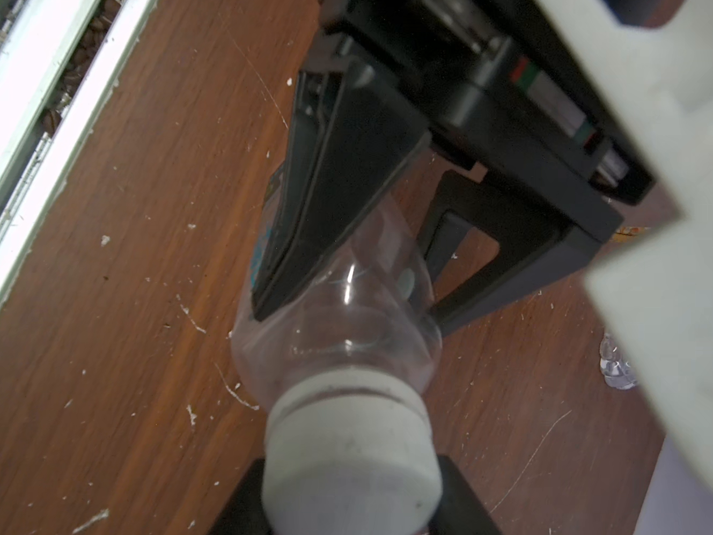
the depth at the spot at (107, 371)? In millimeters, please. Answer in a sentence.

I'd say 183 millimetres.

Which object has the greater depth, the spot at (75, 161) or the spot at (602, 461)? Answer in a sentence.

The spot at (602, 461) is more distant.

At what distance from the camera does the spot at (521, 474) appear? In millimeters, please. Answer in a sentence.

It's 399 millimetres away.

Tell me which of the spot at (326, 497) and the spot at (185, 81) is more distant from the lens. Answer in a sentence.

The spot at (185, 81), it's more distant.

What distance separates the spot at (128, 8) from the camera? In millimeters, please. Tell me briefly.

About 177 millimetres.

The spot at (521, 474) from the spot at (75, 161), distance? In millimeters, please. Tell me briefly.

468 millimetres or so.

Distance between the spot at (128, 8) and the spot at (107, 371) please
In millimeters, please. Answer in a sentence.

It comes to 175 millimetres.

